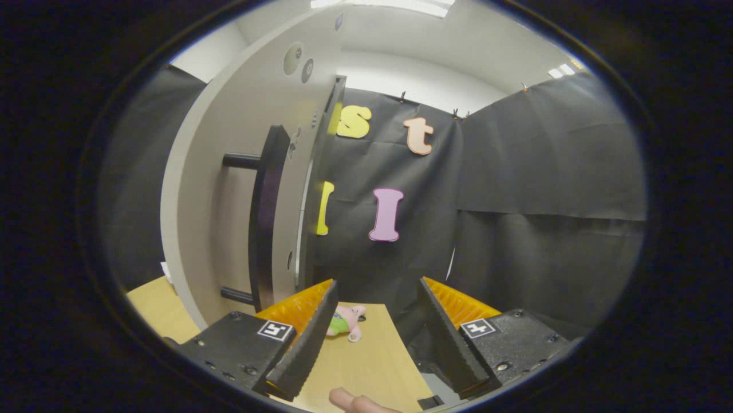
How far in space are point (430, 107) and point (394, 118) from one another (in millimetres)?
302

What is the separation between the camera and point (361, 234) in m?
0.968

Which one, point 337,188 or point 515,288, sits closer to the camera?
point 515,288

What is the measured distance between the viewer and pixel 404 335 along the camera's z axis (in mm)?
1028

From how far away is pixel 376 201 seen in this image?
3.203 ft

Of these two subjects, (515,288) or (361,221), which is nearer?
(515,288)

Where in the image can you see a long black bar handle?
(264, 223)

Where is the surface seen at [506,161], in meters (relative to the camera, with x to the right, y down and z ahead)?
(0.620, -0.278, 0.672)

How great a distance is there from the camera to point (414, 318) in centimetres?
103.0

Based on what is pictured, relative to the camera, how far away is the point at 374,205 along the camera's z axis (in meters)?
0.976

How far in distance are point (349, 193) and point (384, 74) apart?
1.050 metres

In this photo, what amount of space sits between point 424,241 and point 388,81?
1.237 meters

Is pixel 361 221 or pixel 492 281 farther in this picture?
pixel 361 221

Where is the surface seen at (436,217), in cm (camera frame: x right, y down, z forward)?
(36.4, 2.0, 102.8)

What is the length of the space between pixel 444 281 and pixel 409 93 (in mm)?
1433

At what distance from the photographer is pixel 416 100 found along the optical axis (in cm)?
101.0

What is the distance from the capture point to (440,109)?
1.036 meters

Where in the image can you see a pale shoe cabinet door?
(228, 190)

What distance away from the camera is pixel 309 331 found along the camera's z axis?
0.257 feet

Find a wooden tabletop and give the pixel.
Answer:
[366, 361]
